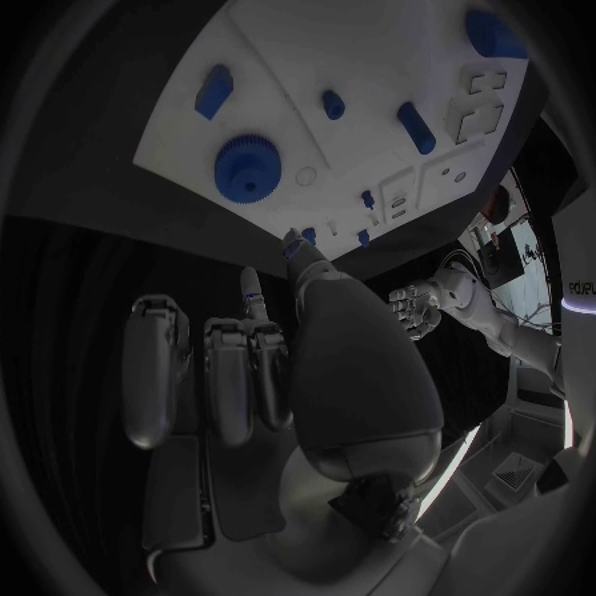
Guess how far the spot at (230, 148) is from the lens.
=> 11.2 centimetres
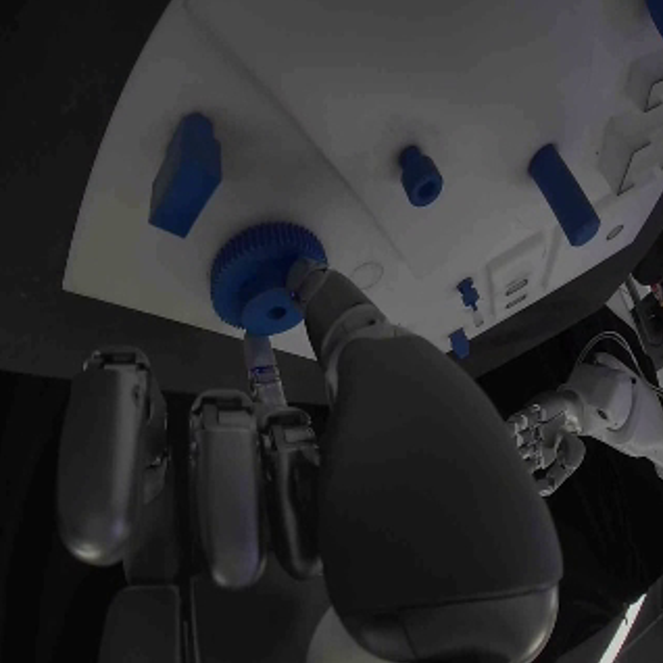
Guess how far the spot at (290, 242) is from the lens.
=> 11.4 centimetres
